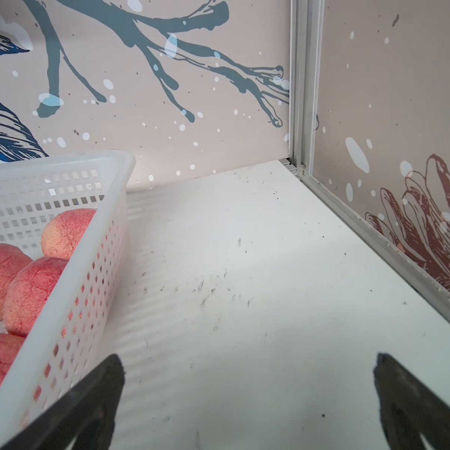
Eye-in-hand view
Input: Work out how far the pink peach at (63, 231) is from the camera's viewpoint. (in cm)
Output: 24.9 centimetres
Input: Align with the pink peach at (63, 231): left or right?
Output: left
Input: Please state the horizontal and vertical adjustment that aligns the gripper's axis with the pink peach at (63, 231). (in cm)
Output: 18.2 centimetres left, then 3.1 centimetres down
